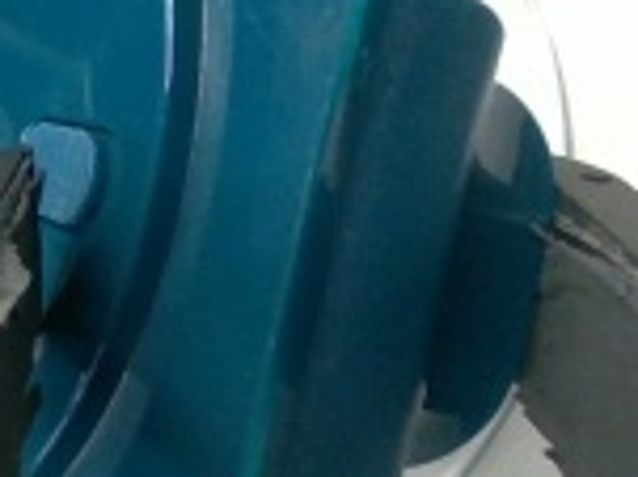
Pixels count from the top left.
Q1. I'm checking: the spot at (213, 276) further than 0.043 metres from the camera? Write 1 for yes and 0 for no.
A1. 1

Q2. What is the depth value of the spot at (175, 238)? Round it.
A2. approximately 0.09 metres

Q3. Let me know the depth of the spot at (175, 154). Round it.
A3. approximately 0.09 metres

